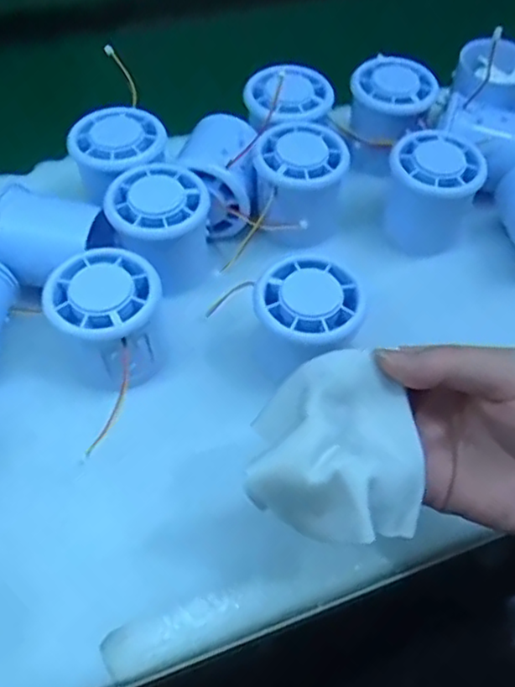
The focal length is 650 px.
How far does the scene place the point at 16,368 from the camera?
0.365m

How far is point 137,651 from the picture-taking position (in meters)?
0.282

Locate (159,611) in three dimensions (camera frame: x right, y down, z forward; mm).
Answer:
(-44, 121, 292)

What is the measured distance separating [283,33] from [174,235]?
3.151 feet

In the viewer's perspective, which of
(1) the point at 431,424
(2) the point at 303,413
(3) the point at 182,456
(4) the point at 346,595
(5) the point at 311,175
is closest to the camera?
(2) the point at 303,413

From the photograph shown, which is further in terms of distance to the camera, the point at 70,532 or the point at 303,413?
the point at 70,532

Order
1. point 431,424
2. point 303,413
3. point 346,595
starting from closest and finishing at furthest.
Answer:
point 303,413 → point 431,424 → point 346,595

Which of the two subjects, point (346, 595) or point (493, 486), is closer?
point (493, 486)

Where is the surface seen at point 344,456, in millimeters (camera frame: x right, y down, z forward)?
(30, 39, 218)

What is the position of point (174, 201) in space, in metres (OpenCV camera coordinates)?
(-0.046, -0.078, 0.360)

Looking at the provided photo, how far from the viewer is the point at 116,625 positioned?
286 mm

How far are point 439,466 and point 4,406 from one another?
0.232m

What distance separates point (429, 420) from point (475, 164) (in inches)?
7.61

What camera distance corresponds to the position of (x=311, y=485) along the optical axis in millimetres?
217

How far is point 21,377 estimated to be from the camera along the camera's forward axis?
1.189 ft

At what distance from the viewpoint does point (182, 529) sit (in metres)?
0.316

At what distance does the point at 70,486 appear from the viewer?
32.8 centimetres

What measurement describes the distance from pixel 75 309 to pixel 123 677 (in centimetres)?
16.8

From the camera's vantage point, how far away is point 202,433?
343mm

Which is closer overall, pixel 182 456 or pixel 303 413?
pixel 303 413

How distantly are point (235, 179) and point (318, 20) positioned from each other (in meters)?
0.873

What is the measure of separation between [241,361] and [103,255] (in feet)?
0.303

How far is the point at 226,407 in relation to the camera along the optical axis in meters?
0.350
